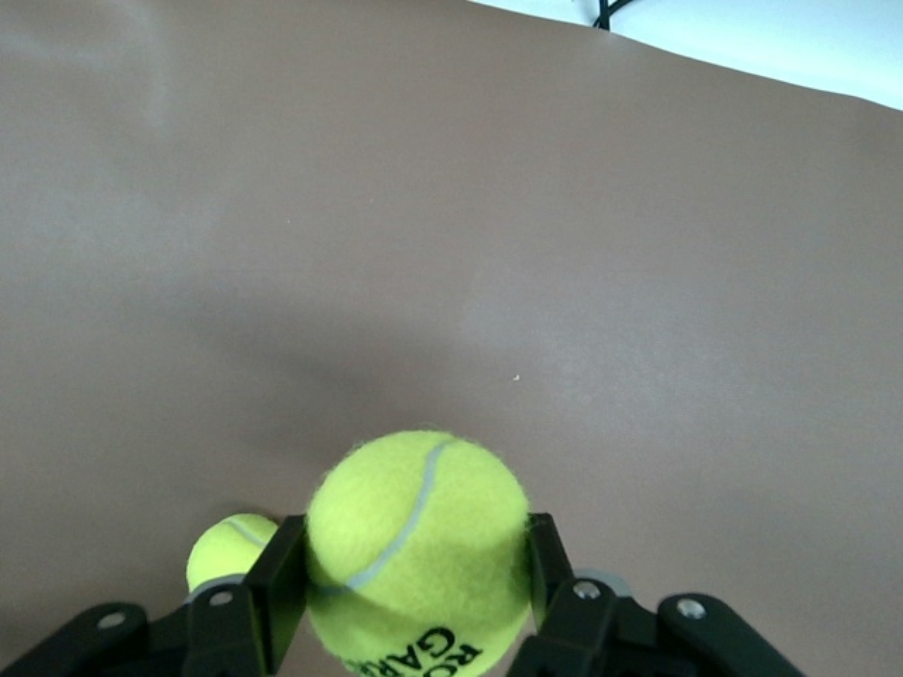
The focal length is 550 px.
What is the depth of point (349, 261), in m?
0.41
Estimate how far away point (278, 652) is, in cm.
12.3
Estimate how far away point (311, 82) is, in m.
0.42
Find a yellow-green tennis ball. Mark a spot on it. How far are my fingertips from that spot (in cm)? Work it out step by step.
Where the fingertips would meet: pixel (418, 539), depth ≈ 16.4 cm
Yellow-green tennis ball: pixel (418, 591), depth ≈ 12.2 cm
Ahead = object depth - fingertip depth = 12.2 - 16.4 = -4.2 cm
Right of the fingertips ≈ 0.3 cm
Down from the fingertips ≈ -0.3 cm
Distance = √(ahead² + right² + down²) = √((-4.2)² + 0.3² + (-0.3)²) = 4.2 cm
